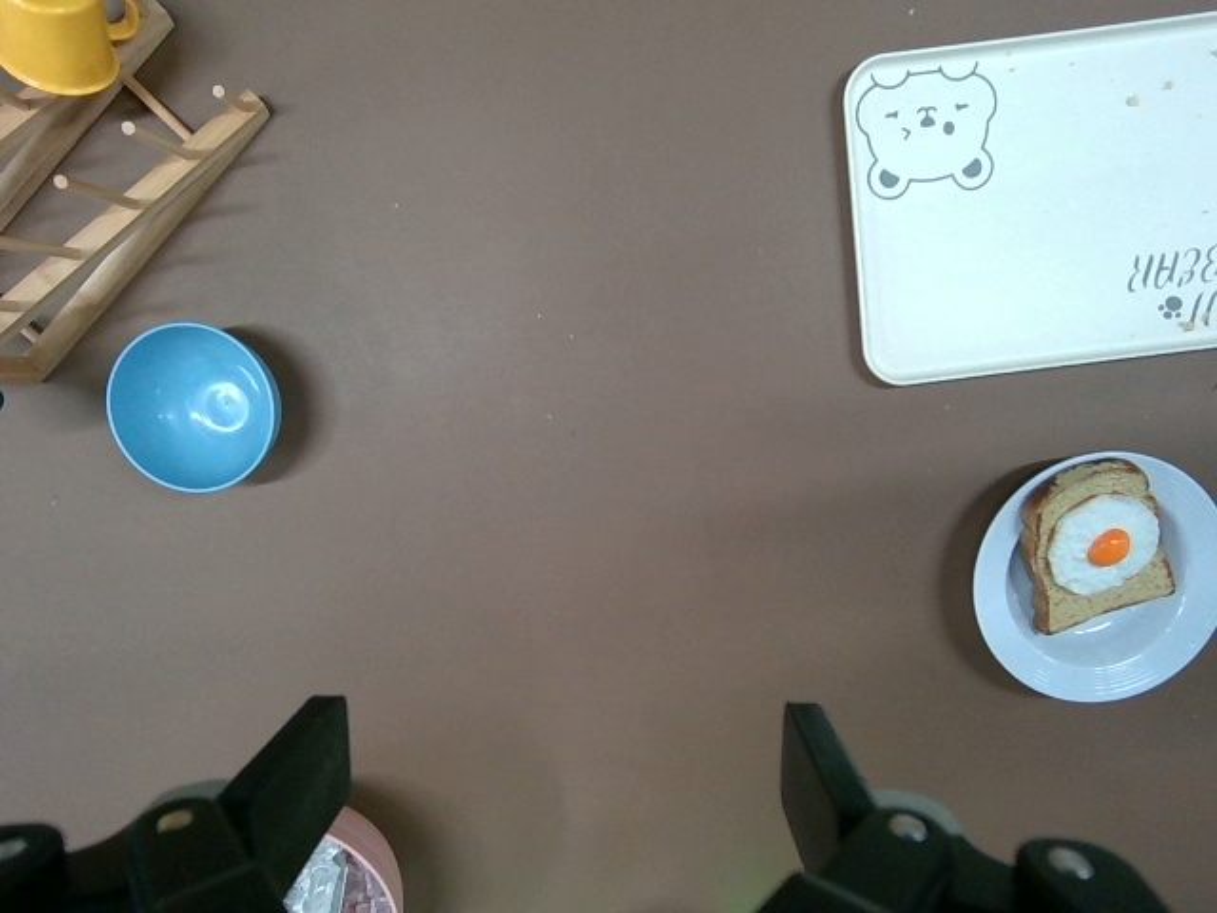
Is the right half of the image free of the egg toast?

no

If only the left half of the picture were kept, would the blue bowl @ (193, 398) be cropped out?

no

Sliding the egg toast straight sideways out of the frame, which way is the shorter trip, right or left?

right

